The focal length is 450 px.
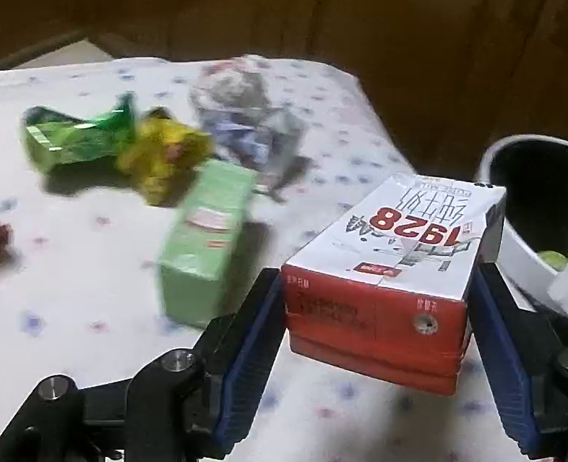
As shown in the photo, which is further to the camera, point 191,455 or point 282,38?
point 282,38

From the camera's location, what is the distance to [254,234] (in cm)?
28.4

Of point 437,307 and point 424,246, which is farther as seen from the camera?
point 424,246

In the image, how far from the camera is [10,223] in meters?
0.26

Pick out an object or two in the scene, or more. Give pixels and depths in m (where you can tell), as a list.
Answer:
- red-and-white carton (397, 267): 0.112 m
- tabletop (35, 375)

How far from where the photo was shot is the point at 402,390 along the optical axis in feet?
0.72

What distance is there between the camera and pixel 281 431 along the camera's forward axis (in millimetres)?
201

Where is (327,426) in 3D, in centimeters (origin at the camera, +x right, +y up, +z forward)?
(1.7, -9.6, 20.4)

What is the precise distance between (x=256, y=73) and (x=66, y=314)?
0.716 feet

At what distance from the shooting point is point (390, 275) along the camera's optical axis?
0.11 metres

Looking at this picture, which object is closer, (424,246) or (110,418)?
(110,418)

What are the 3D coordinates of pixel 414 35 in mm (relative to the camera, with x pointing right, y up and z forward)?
(215, 331, 684)

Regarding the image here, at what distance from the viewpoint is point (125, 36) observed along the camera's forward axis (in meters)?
1.22

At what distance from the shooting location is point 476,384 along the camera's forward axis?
8.74 inches

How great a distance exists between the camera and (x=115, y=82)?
0.38 meters

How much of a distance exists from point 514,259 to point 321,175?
0.15 meters

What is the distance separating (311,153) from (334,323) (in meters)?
0.24

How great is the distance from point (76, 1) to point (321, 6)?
3.273 ft
